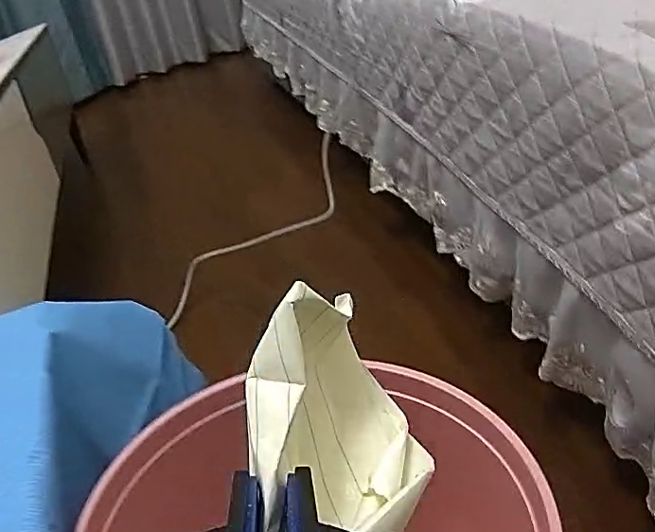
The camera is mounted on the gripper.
Query: From where this photo was taken, how far away is the point at (517, 97)? No need to be exact.
Result: 51 cm
Query: Need the closer of the point at (34, 346) and the point at (384, 423) to the camera.
Result: the point at (384, 423)
Query: Please compare the point at (234, 413) and the point at (260, 31) and say which is nearer to the camera.
Result: the point at (234, 413)
Query: How far from the camera would you say the point at (168, 257) is? No need to be exact.
Result: 100 cm
Query: What's the depth of the point at (621, 57) in this frame? No need to be exact.
Result: 37 cm
